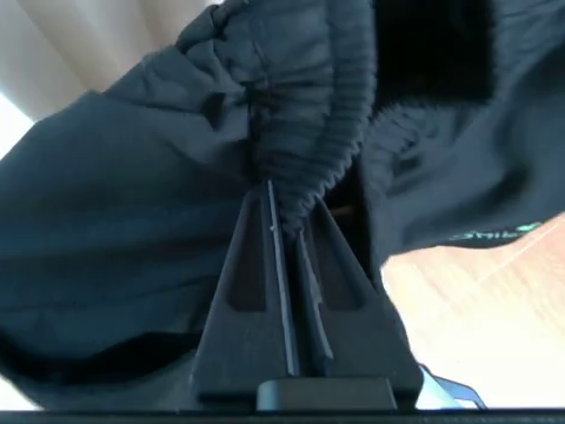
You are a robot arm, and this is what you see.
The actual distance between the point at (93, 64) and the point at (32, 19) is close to 12.0cm.
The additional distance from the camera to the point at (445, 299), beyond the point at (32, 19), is 69.1cm.
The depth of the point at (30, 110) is 66.3cm.
